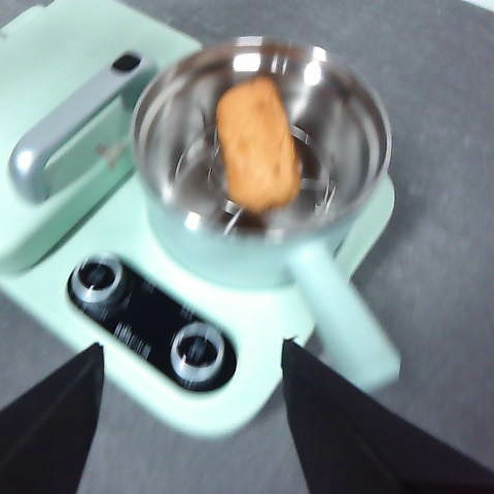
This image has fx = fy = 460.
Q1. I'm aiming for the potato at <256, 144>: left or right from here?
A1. right

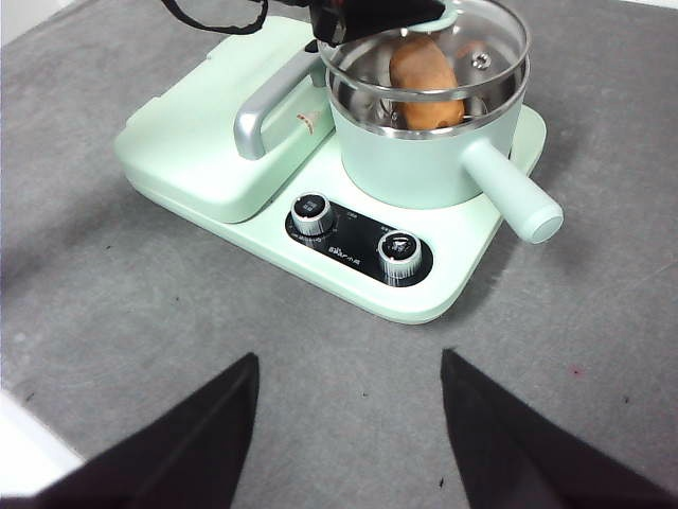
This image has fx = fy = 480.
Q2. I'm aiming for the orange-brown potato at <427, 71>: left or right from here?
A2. right

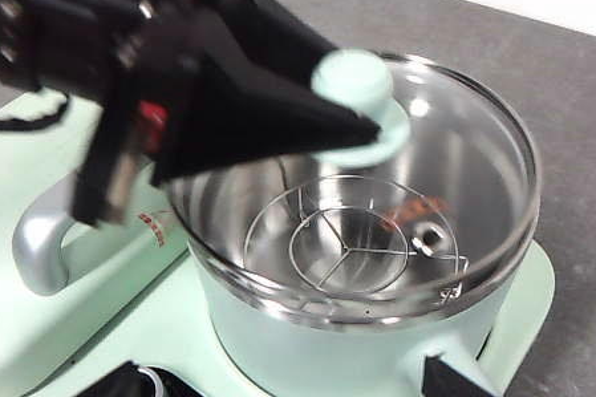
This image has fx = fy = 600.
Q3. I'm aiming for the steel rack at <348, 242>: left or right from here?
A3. right

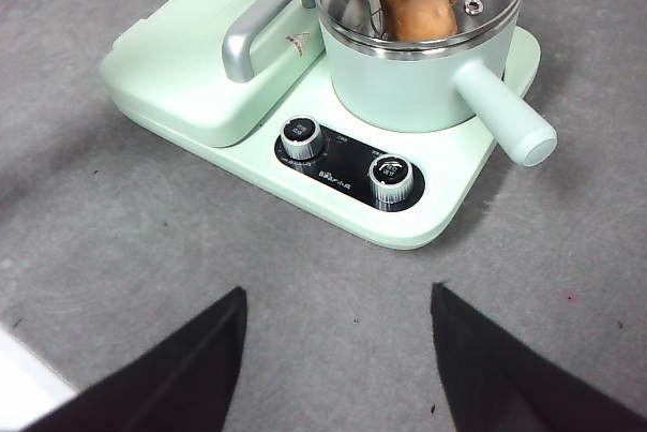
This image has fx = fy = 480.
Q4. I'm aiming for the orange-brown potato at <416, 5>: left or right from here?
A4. right

